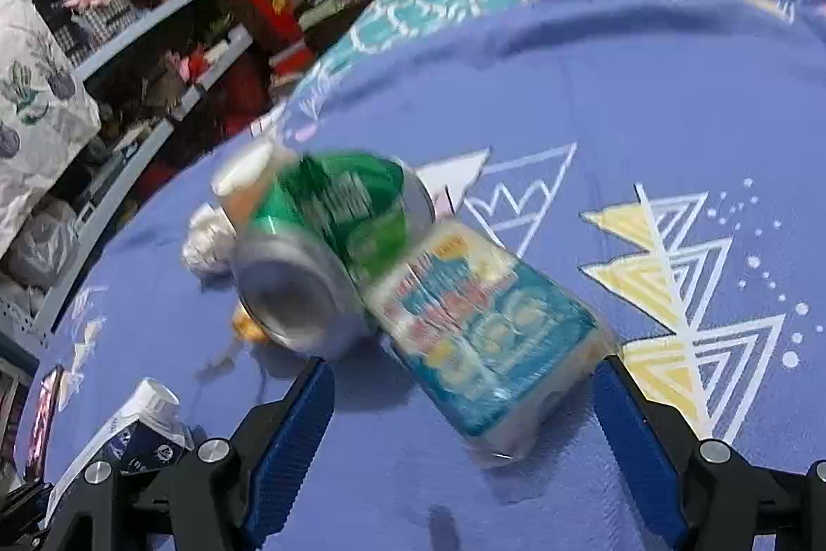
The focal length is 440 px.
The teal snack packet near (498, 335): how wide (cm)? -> 6.2 centimeters.
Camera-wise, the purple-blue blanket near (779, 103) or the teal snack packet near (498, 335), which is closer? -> The teal snack packet.
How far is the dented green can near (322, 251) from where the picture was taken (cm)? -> 17.6 centimeters.
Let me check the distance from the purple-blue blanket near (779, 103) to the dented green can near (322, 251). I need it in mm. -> 289 millimeters.
